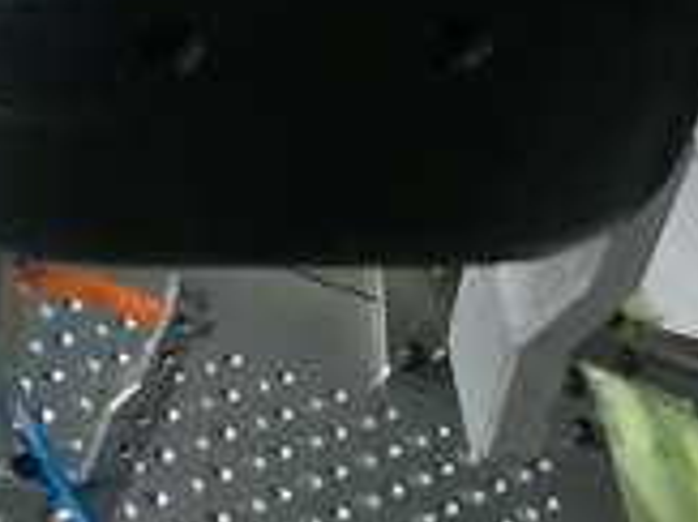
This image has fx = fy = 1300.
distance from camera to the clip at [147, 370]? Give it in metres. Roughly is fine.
around 0.19m
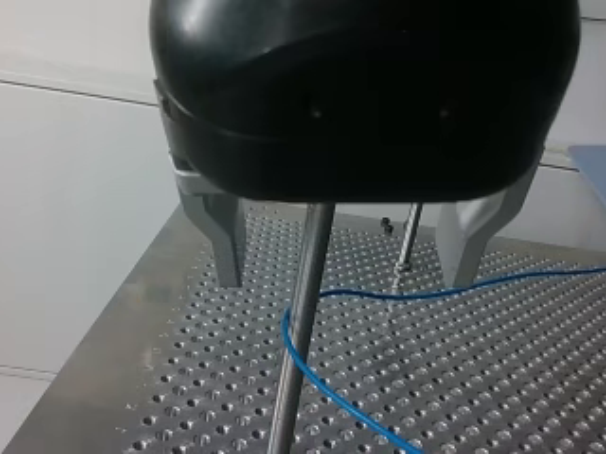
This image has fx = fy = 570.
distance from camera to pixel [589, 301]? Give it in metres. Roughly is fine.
around 0.59m
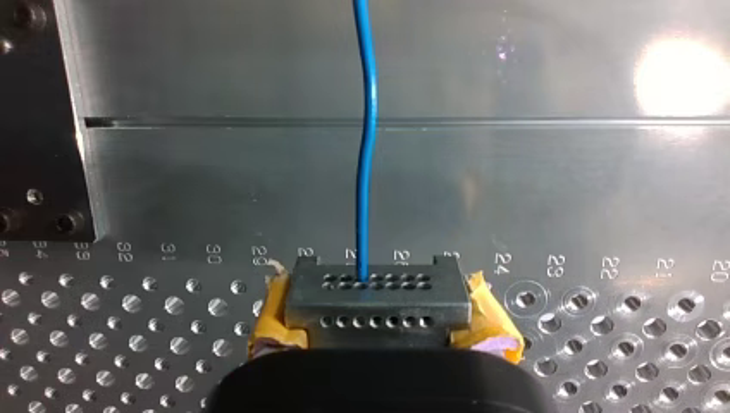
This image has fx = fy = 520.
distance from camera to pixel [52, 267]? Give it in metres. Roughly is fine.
around 0.23m
